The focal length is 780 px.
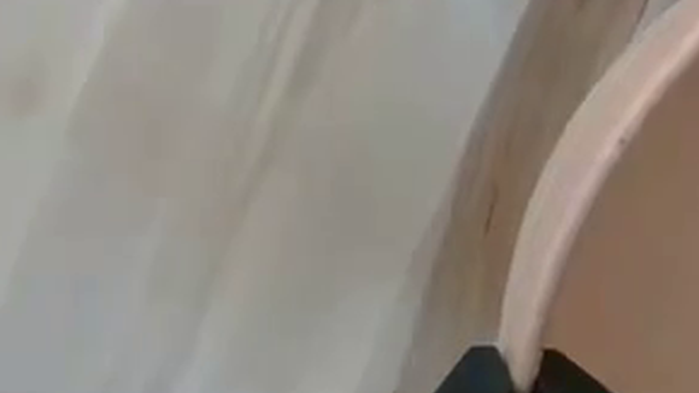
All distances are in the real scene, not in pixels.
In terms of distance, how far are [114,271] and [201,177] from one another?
0.155ft

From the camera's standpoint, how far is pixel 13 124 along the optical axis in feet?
0.981

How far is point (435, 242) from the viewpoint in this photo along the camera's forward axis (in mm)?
307

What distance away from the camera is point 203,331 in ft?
1.000

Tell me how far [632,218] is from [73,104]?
236 millimetres

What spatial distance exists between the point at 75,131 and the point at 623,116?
0.246 meters

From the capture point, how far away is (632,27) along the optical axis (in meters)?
0.308

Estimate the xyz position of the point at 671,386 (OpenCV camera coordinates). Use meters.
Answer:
(0.053, 0.031, 0.121)

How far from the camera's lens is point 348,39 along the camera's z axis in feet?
0.994

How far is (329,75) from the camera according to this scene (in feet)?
0.994

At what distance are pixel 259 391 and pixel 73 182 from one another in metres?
0.104

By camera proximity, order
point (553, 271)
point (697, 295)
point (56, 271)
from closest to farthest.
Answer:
point (553, 271) < point (697, 295) < point (56, 271)

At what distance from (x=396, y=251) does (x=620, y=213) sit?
0.647ft

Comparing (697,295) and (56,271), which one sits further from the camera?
(56,271)

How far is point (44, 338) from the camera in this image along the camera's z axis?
302mm

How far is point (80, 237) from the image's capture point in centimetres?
30.1

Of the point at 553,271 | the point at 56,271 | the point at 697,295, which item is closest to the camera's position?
the point at 553,271

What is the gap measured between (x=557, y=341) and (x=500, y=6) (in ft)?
0.710

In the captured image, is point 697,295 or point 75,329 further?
point 75,329

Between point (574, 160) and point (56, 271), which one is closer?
point (574, 160)

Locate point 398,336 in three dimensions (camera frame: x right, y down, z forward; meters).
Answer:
(0.020, 0.056, 0.308)

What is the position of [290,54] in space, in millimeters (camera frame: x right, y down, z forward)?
(-21, -53, 302)

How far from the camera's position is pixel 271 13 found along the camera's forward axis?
30.2 centimetres
